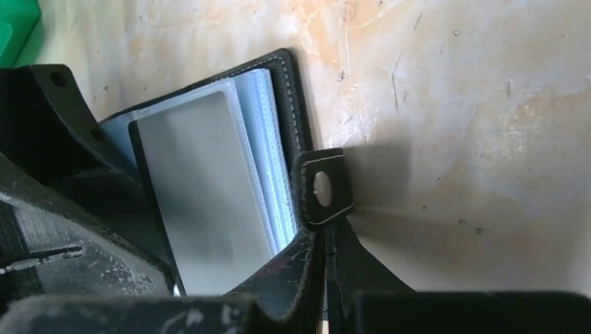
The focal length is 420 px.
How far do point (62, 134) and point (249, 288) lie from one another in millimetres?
156

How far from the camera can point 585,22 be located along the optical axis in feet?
0.312

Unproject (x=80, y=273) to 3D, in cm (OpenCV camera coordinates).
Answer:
(-7.9, 3.9, 16.2)

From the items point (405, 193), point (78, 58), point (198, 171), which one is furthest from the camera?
point (78, 58)

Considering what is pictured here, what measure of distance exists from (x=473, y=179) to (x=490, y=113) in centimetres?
2.0

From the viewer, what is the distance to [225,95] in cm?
16.5

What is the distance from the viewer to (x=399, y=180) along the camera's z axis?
5.27 inches

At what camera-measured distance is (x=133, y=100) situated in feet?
0.766

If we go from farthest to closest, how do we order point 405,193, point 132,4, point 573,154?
point 132,4, point 405,193, point 573,154

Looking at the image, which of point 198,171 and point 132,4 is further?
point 132,4

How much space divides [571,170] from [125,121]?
18.4 centimetres

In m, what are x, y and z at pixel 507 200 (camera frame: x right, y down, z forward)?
(0.060, 0.010, 0.112)

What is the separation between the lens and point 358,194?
0.145 m

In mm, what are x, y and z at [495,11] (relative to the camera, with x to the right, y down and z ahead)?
(56, -43, 109)

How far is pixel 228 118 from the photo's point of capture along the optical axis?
0.165 meters

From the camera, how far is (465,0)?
0.114 m

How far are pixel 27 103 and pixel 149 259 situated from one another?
0.102 meters

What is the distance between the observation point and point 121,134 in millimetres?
205

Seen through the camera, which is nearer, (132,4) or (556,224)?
(556,224)

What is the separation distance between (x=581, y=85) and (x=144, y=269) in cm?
15.0

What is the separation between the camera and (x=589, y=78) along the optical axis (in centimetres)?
9.6

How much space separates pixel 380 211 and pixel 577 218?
59 mm

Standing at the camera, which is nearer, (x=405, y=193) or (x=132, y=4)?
(x=405, y=193)
